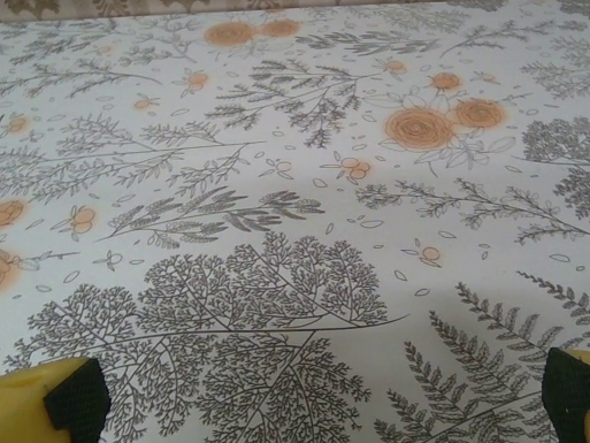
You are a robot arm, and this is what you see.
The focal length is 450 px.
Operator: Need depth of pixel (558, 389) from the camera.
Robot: Approximately 3.4 in
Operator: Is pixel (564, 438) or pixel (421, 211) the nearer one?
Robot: Pixel (564, 438)
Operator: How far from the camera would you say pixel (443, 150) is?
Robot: Approximately 9.9 in
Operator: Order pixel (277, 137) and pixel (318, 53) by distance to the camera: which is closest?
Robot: Pixel (277, 137)
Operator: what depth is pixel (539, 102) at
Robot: Approximately 10.8 in
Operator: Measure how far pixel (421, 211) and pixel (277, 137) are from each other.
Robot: Approximately 3.8 in
